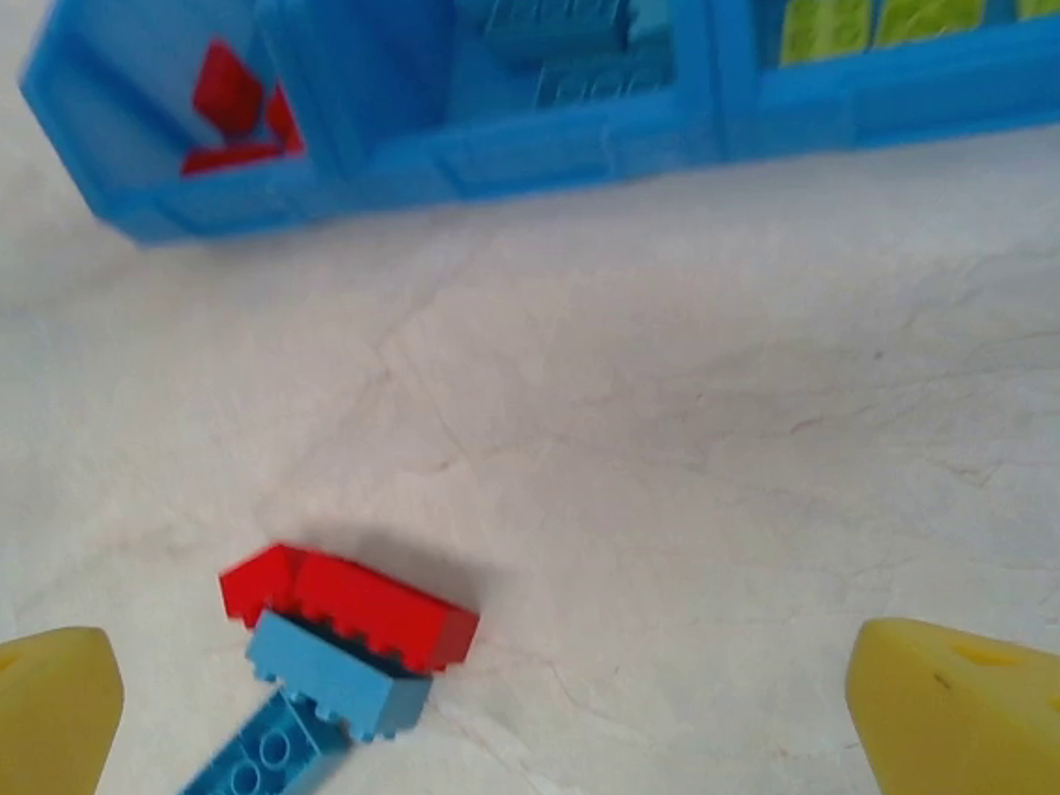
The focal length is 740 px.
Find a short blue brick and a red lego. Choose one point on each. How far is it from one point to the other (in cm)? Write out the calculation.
Short blue brick: at (359, 689), depth ≈ 25.3 cm
Red lego: at (226, 97), depth ≈ 41.5 cm
Offset across the image ≈ 28.7 cm
Depth offset = 41.5 - 25.3 = 16.2 cm
Distance = sqrt(offset across the image^2 + depth offset^2) = sqrt(28.7^2 + 16.2^2) = 33.0 cm
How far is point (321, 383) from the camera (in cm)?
34.8
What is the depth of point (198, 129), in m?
0.425
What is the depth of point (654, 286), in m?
0.298
